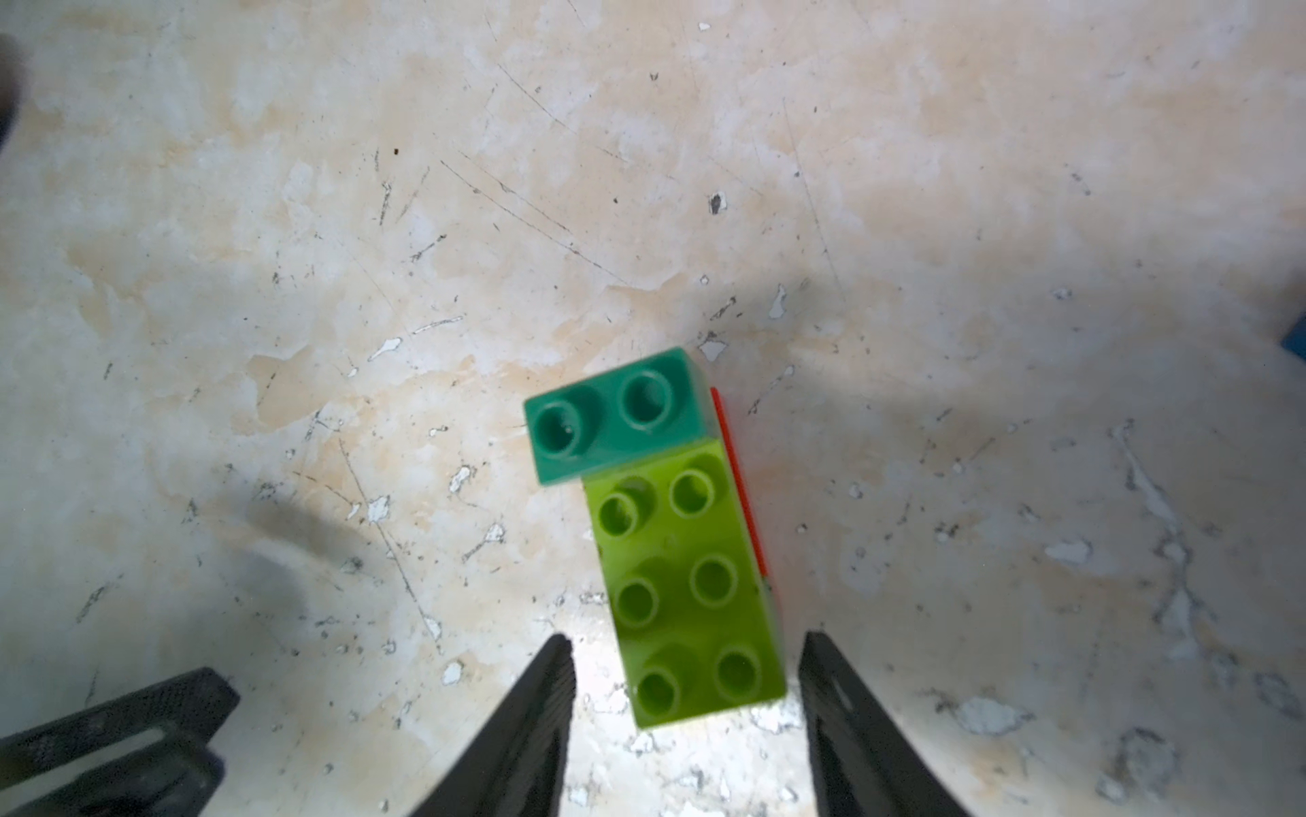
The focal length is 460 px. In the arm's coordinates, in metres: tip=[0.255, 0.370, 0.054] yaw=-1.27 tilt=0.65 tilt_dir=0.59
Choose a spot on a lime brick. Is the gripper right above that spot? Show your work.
Lime brick: at (689, 587)
Spot straight below the gripper: (676, 659)
Offset right in the picture: about 0.005 m
Offset up in the picture: about 0.015 m
Picture right, in the arm's axes = (cos(yaw), sin(yaw)) = (cos(-1.27), sin(-1.27)) = (0.296, -0.955)
Picture up, in the arm's axes = (-sin(yaw), cos(yaw)) = (0.955, 0.296)
Move = offset right * picture right + offset up * picture up = 0.005 * (0.296, -0.955) + 0.015 * (0.955, 0.296) = (0.016, 0.000) m
Target = tip + move = (0.255, 0.370) + (0.016, 0.000) = (0.271, 0.370) m
Distance to move = sqrt(0.016^2 + 0.000^2) = 0.016 m
Lined up (within 0.02 m)? 0.016 < 0.02, so yes
